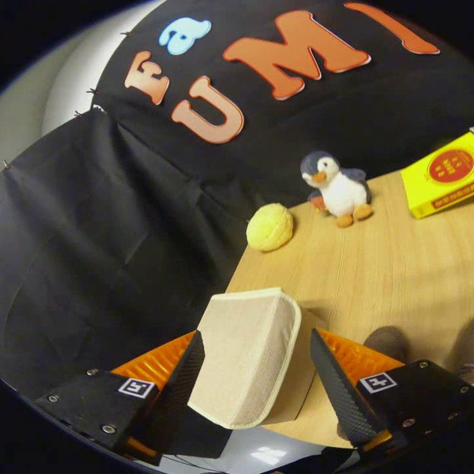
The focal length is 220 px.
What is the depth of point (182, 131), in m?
0.866
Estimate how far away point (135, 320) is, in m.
0.843
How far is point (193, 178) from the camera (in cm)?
111.8
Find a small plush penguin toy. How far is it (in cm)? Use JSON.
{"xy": [339, 182], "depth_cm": 51.9}
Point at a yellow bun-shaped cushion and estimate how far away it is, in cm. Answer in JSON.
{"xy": [271, 222], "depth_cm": 67.1}
